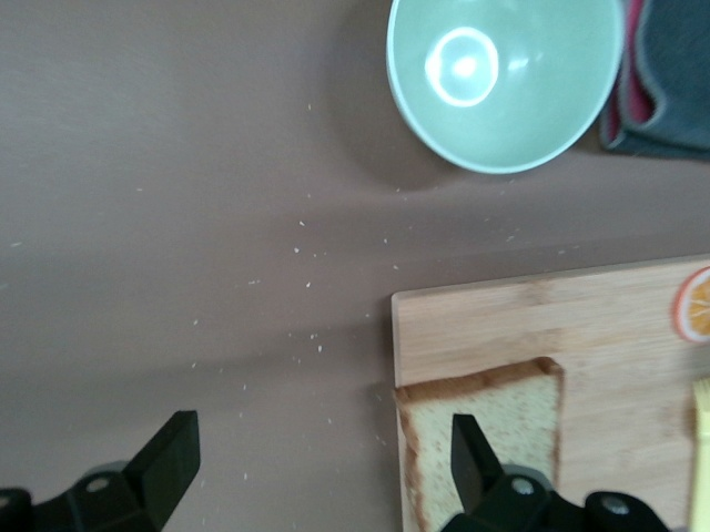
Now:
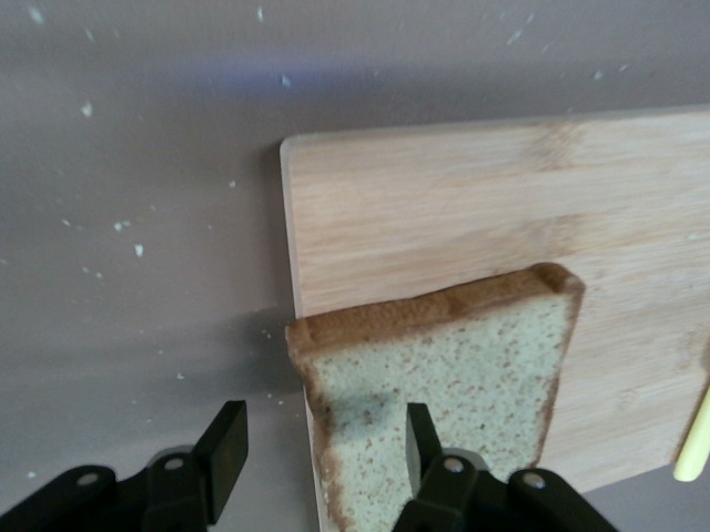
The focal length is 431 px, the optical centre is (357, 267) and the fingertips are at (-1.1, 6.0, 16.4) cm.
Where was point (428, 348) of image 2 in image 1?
[472, 405]
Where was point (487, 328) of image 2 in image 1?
[506, 394]
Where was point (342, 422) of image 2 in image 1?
[424, 447]
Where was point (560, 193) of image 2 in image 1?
[545, 317]
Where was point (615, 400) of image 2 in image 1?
[616, 458]
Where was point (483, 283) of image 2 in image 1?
[503, 368]
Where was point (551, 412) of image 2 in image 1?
[558, 456]
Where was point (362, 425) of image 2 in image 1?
[435, 451]
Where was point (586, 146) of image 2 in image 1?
[556, 291]
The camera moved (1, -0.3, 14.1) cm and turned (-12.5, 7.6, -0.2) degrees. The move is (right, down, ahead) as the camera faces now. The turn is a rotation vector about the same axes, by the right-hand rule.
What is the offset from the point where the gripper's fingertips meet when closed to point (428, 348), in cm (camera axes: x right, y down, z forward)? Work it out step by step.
Same point in image 1: (472, 405)
Lens distortion: small
With the camera's turn undone = (472, 405) rotated by (12.5, -7.6, 0.2) degrees = (408, 305)
Shift in y = 305 - 348 = -43 px
Pixels from centre = 305 - 267 = 38 px
Depth = (focal length * move down - pixels from centre * move ahead) / shift = (431 * (-0.3) - 38 * 14.1) / (-43) = (-129.3 - 535.8) / (-43) = -665.1 / (-43) = 15.5 cm
Right of the camera = (x - centre x) * depth / focal length = (428 - 357) * 15.5 / 431 = 2.6 cm
Down from the camera = (y - centre y) * depth / focal length = (348 - 267) * 15.5 / 431 = 2.9 cm
From the fingertips = (right, down, depth) - fingertips = (2.6, 2.9, 15.5) - (-1.1, 6.0, 16.4) = (3.7, -3.1, -0.9) cm
Between the fingers? no
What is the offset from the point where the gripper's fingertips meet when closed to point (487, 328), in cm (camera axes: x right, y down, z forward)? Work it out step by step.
Same point in image 1: (506, 394)
Lens distortion: small
With the camera's turn undone = (506, 394) rotated by (12.5, -7.6, 0.2) degrees = (440, 294)
Shift in x = 440 - 487 = -47 px
Pixels from centre = 440 - 357 = 83 px
Depth = (focal length * move right - pixels from centre * move ahead) / shift = (431 * 1 - 83 * 14.1) / (-47) = (431 - 1170.3) / (-47) = -739.3 / (-47) = 15.7 cm
Right of the camera = (x - centre x) * depth / focal length = (487 - 357) * 15.7 / 431 = 4.7 cm
Down from the camera = (y - centre y) * depth / focal length = (328 - 267) * 15.7 / 431 = 2.2 cm
From the fingertips = (right, down, depth) - fingertips = (4.7, 2.2, 15.7) - (-1.1, 6.0, 16.4) = (5.8, -3.8, -0.7) cm
Between the fingers? no
